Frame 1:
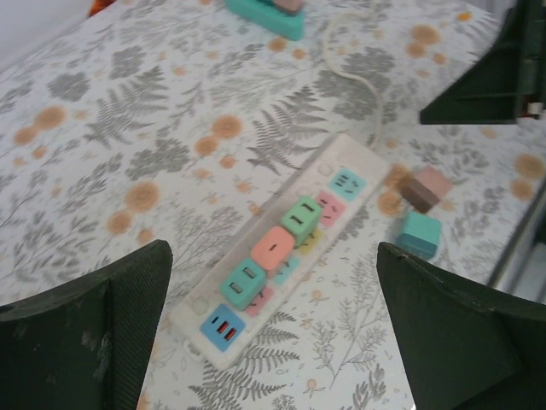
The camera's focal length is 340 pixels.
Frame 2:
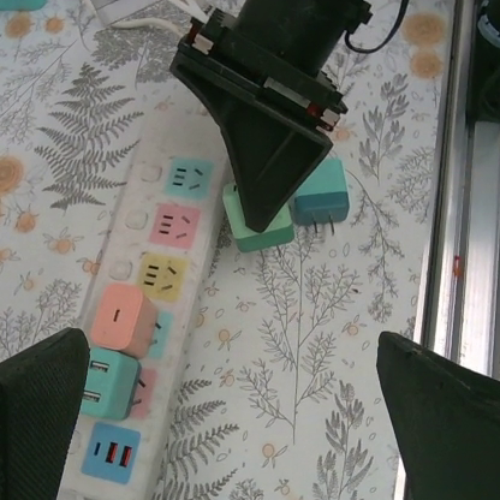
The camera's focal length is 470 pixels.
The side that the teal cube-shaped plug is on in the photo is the left.
